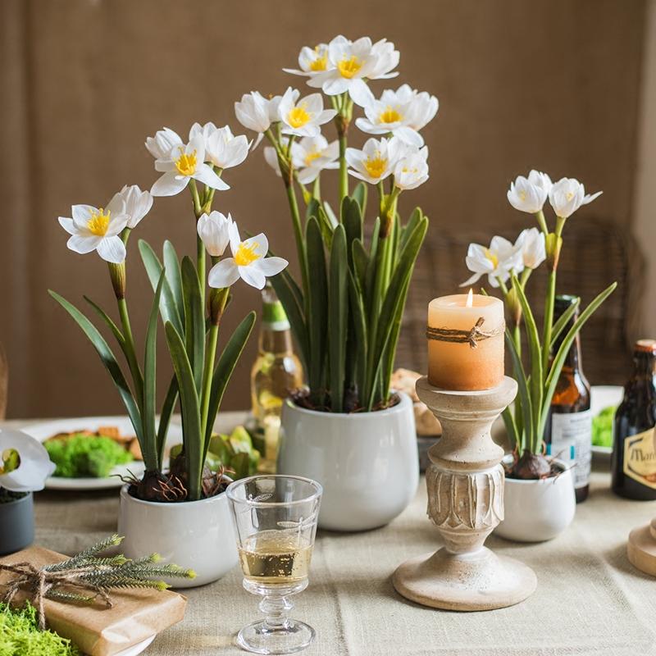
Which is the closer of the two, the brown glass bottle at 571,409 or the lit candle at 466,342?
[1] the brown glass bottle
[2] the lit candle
[2]

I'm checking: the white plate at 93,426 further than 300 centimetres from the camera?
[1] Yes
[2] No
[2]

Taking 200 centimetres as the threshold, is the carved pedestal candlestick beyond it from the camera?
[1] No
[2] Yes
[1]

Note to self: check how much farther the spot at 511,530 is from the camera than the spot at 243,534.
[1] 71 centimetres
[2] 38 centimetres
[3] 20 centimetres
[3]

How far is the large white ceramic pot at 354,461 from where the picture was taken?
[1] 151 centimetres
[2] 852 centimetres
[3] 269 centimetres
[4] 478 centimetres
[1]

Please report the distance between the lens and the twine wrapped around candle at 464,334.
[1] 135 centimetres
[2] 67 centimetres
[1]

